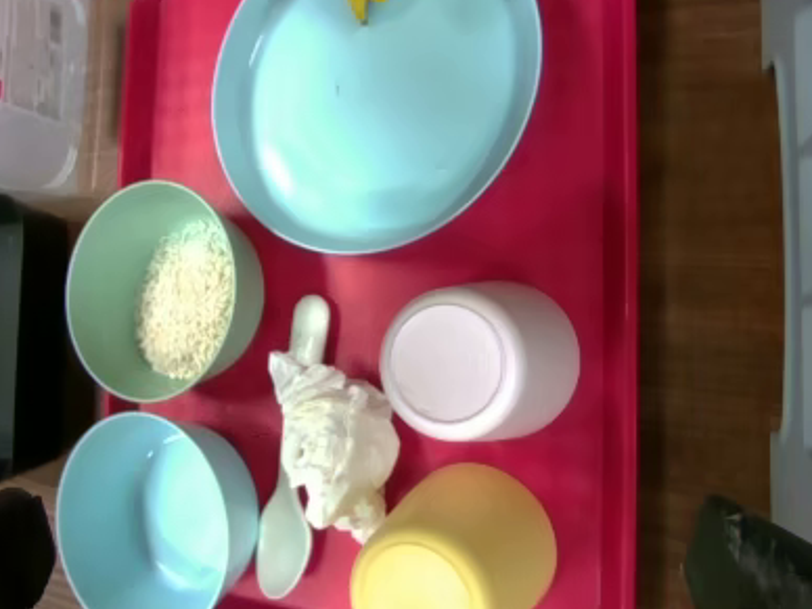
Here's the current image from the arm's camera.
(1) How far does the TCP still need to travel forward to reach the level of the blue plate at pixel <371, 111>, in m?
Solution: 0.297 m.
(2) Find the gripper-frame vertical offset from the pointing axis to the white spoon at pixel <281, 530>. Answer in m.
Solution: 0.201 m down.
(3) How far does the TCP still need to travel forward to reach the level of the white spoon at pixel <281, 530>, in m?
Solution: 0.200 m.
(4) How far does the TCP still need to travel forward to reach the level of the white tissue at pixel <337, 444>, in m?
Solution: 0.188 m.
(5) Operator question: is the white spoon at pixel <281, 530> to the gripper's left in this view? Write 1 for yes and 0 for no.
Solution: 1
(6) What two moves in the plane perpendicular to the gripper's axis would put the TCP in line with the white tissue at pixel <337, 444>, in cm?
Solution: 1.3 cm left / 13.5 cm down.
